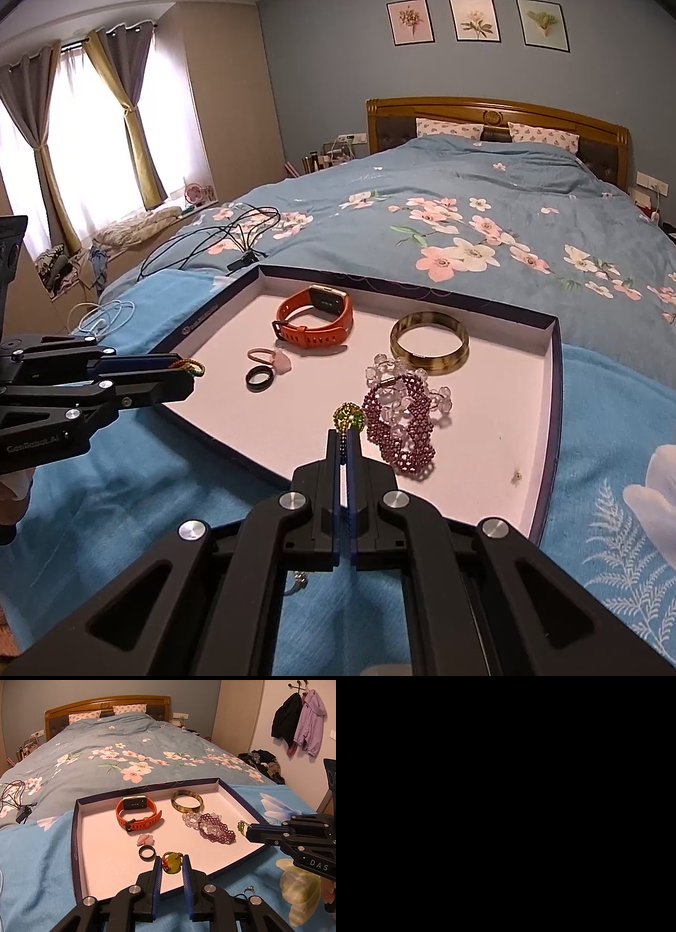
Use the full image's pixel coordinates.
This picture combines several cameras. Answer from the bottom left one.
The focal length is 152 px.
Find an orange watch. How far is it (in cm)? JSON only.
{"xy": [136, 813], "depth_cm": 25.1}
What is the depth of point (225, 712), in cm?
182.3
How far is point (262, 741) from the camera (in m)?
1.438
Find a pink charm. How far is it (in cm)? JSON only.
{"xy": [144, 839], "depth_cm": 20.7}
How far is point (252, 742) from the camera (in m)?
1.609
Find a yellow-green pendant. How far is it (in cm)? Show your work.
Location: (173, 863)
Opposite edges: (170, 874), (172, 851)
Apparent span = √((172 - 170)² + (874 - 851)²) = 23 px
Physical span ≈ 2.0 cm
Depth = focal length × physical span / apparent span = 152 × 2.0 / 23 = 13.2 cm
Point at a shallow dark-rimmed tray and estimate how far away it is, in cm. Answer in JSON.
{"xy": [76, 835], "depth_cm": 17.9}
